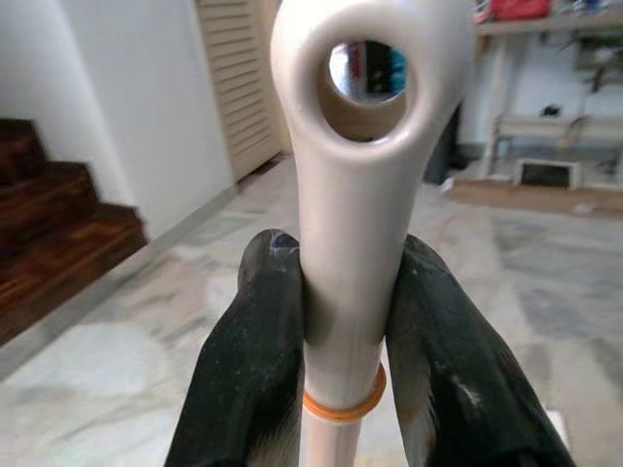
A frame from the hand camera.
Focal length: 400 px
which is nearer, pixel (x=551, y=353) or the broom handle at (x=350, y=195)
the broom handle at (x=350, y=195)
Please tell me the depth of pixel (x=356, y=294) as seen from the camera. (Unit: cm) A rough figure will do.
8 cm
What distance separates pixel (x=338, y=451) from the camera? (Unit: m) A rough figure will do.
0.12 m
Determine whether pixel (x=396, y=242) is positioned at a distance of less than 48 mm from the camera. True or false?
false
